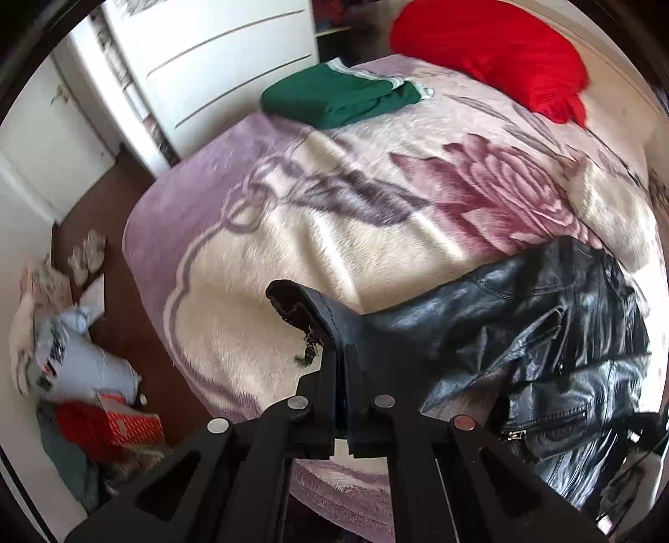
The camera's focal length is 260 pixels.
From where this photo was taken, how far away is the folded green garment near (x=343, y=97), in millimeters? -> Somewhere near 436 millimetres.
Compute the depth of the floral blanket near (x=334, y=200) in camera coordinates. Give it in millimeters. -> It's roughly 371 millimetres from the lens.
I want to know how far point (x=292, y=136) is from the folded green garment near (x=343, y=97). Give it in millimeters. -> Roughly 139 millimetres.
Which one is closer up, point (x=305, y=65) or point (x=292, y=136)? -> The closer one is point (x=292, y=136).
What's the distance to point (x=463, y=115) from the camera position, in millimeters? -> Roughly 512 millimetres.
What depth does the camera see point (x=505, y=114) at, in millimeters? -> That's 553 millimetres.
